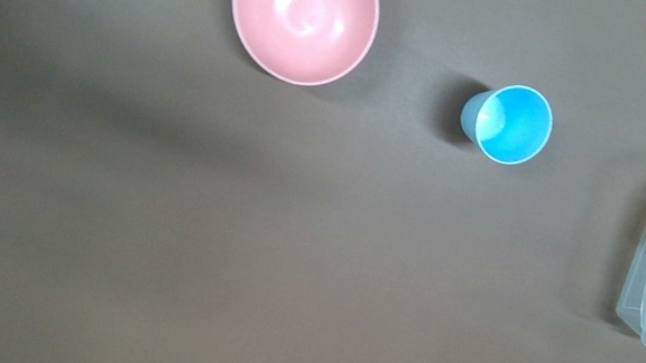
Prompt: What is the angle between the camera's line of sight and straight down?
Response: 14 deg

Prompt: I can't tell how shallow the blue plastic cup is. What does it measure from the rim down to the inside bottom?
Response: 7.5 centimeters

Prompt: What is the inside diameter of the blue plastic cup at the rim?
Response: 6.8 centimeters

